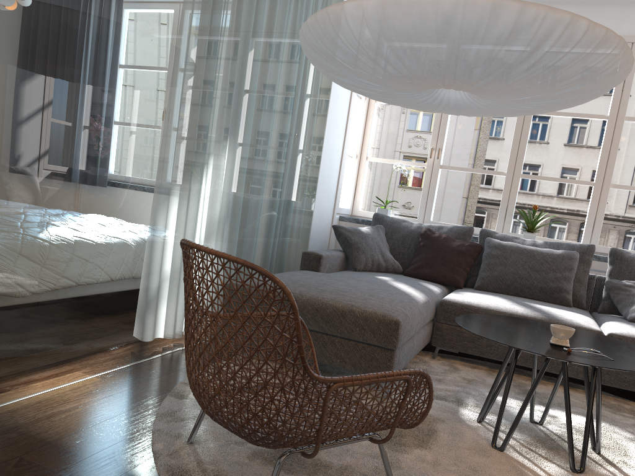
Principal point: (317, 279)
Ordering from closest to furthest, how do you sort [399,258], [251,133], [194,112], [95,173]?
[95,173]
[194,112]
[251,133]
[399,258]

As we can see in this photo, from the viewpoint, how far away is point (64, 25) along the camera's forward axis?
6.30 ft

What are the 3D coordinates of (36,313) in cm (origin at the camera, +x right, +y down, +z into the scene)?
(-104, 13, 204)

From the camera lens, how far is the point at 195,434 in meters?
1.86

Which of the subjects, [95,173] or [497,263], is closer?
[95,173]

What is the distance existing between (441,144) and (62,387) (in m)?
3.77

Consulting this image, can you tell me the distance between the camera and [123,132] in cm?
228

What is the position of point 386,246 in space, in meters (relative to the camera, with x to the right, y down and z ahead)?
(0.54, -0.26, 4.30)

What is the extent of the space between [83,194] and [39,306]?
0.46 metres

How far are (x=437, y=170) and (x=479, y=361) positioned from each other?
6.44 feet

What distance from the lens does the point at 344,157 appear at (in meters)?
4.73

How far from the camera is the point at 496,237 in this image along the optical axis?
4193mm

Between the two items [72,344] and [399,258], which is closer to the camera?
[72,344]

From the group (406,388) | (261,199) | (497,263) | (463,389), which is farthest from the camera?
(497,263)

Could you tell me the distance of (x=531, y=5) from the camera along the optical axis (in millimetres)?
1835

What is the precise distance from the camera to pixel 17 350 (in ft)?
6.54

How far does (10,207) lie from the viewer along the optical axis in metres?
1.86

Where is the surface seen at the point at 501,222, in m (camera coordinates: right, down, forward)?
(1.59, -0.49, 4.73)

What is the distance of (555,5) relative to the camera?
4.47m

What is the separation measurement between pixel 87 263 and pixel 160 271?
485 mm

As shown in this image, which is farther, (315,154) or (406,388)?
(315,154)

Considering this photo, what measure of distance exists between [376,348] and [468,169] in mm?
2744

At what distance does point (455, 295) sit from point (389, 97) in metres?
1.44
